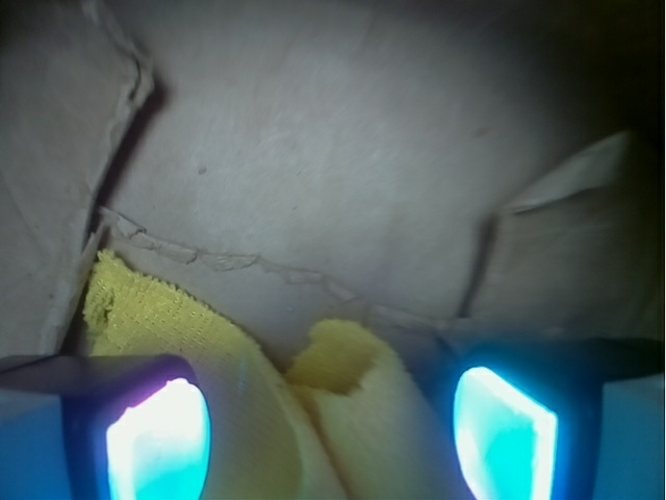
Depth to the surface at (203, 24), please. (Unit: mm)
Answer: It's roughly 93 millimetres from the lens.
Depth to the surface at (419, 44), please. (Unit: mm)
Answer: It's roughly 92 millimetres from the lens.
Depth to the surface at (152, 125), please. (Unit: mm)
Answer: It's roughly 97 millimetres from the lens.
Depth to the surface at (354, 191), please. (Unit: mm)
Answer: It's roughly 96 millimetres from the lens.
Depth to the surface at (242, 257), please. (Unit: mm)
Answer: It's roughly 97 millimetres from the lens.
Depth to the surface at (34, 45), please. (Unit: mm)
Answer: It's roughly 93 millimetres from the lens.
